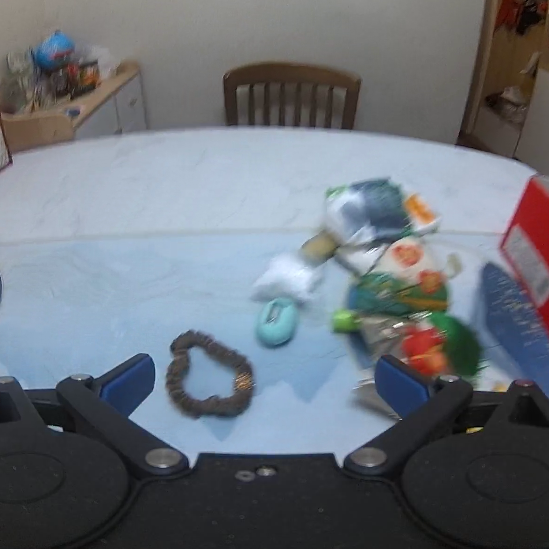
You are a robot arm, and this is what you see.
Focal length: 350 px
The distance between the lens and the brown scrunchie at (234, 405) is 0.232 m.
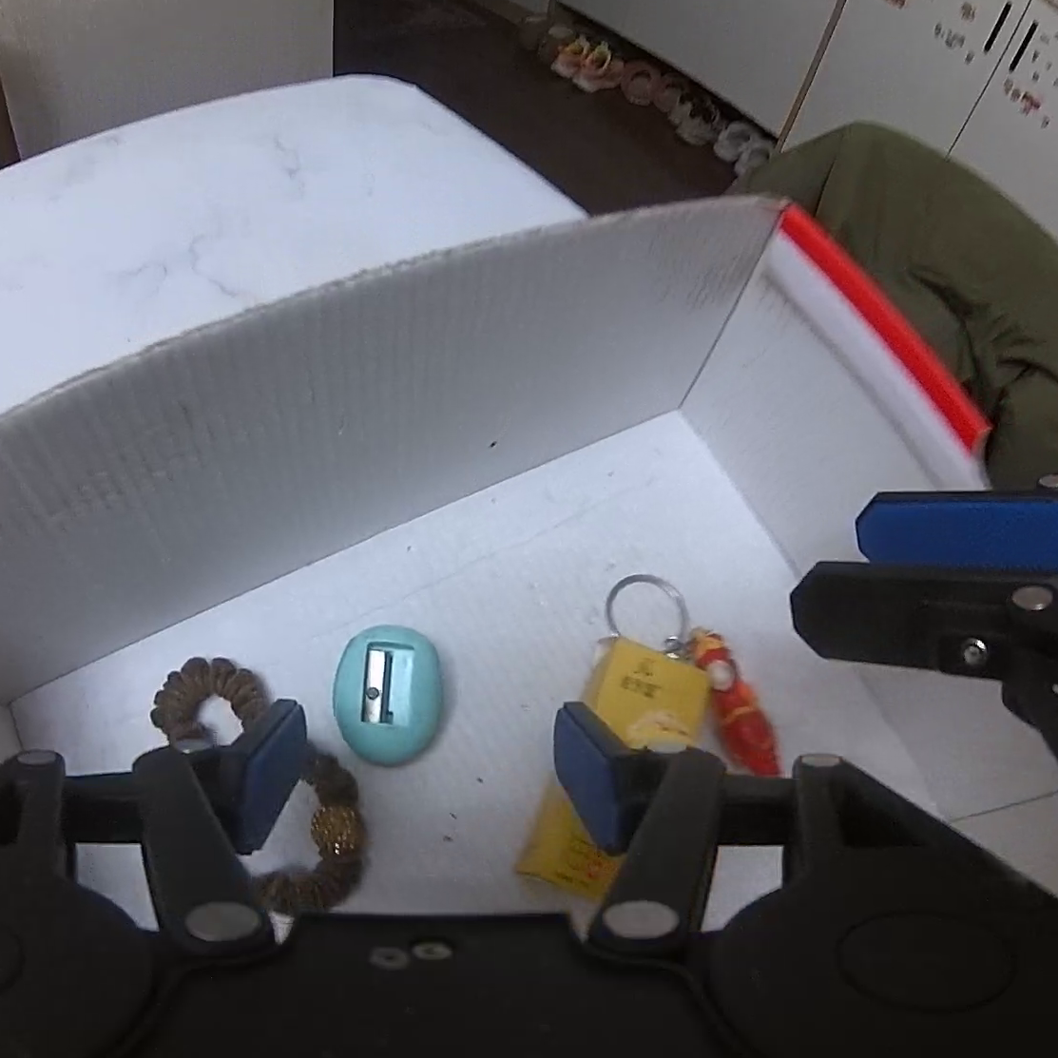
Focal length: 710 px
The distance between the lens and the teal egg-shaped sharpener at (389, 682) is 0.194 m.
